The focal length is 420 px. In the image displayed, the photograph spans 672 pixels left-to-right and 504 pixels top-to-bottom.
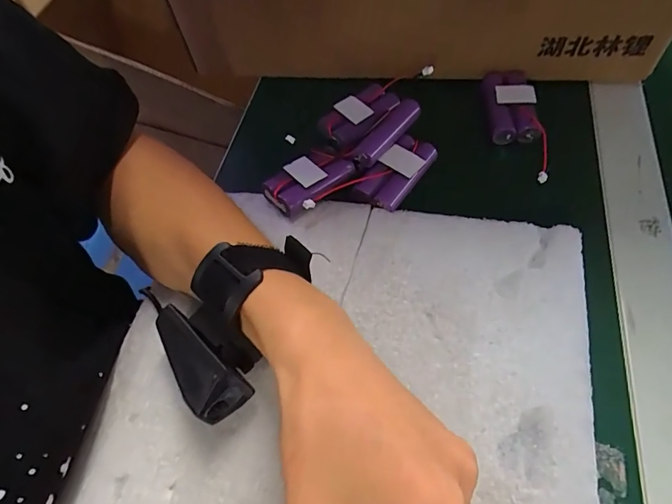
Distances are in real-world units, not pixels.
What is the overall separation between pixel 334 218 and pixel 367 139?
7.1 cm

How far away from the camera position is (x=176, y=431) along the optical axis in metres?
0.239

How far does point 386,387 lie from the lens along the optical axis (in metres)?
0.184

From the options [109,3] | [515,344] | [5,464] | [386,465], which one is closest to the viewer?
[386,465]

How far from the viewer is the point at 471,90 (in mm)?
375

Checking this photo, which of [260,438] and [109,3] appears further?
[109,3]

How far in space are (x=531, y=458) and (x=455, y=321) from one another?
0.081m

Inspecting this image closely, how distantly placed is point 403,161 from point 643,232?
0.571ft

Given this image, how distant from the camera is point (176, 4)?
36.1 centimetres

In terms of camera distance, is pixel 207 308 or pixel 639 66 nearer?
pixel 207 308

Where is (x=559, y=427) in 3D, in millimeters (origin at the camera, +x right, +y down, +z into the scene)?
(120, 94, 224)

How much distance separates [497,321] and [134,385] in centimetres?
22.5

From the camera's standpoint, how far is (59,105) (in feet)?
0.718

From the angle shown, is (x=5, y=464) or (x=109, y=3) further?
(x=109, y=3)

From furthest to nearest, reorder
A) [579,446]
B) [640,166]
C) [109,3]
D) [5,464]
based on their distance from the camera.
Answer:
[109,3], [640,166], [579,446], [5,464]

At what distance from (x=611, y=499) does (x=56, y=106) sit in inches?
13.74

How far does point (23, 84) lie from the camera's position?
0.661ft

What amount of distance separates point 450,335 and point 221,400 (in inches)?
5.35

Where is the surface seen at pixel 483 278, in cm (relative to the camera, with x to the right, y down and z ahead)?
(9.4, 1.7, 26.9)

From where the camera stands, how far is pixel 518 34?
0.399 m

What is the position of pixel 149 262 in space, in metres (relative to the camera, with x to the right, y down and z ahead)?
(-0.118, 0.006, 0.264)

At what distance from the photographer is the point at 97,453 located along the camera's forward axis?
23.5cm

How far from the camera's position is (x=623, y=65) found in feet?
1.166
